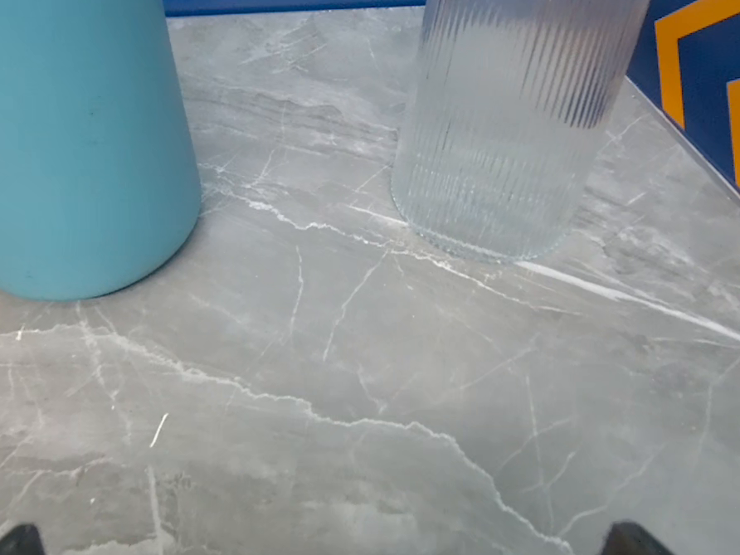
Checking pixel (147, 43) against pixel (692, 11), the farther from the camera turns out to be pixel (692, 11).
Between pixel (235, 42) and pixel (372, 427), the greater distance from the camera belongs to pixel (235, 42).
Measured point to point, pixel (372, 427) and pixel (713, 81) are 34.3 cm apart.
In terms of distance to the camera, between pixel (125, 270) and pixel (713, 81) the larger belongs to pixel (713, 81).
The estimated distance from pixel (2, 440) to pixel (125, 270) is 6.9 cm.
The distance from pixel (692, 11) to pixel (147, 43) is 38.0 cm.
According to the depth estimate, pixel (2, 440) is 18.3 cm from the camera.
